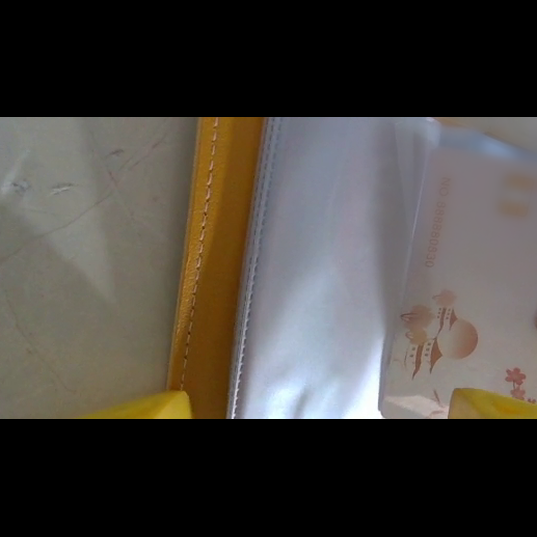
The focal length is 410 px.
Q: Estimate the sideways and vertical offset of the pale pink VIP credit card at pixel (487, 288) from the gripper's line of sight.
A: 0.051 m right, then 0.010 m up
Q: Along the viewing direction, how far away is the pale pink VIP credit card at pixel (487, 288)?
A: 0.123 m
